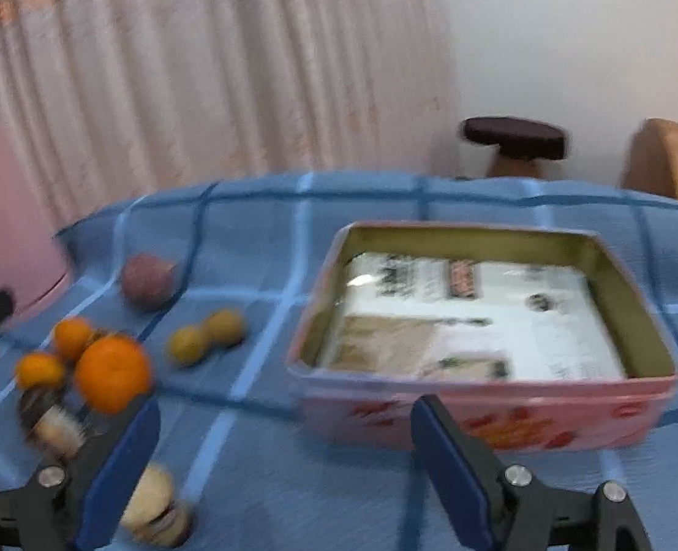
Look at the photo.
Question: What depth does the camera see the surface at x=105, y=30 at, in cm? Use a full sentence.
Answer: Measured from the camera, the surface at x=105, y=30 is 71.3 cm away.

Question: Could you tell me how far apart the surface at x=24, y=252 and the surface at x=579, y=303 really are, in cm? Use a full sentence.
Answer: The straight-line distance between the surface at x=24, y=252 and the surface at x=579, y=303 is 51.1 cm.

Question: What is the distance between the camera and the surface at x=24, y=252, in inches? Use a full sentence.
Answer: The estimated depth of the surface at x=24, y=252 from the camera is 11.4 in.

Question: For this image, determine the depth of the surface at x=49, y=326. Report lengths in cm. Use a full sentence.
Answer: Looking through the camera, the surface at x=49, y=326 is about 27.7 cm away.

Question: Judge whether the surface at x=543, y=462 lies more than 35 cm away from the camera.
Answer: No.

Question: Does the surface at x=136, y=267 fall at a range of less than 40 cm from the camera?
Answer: Yes.

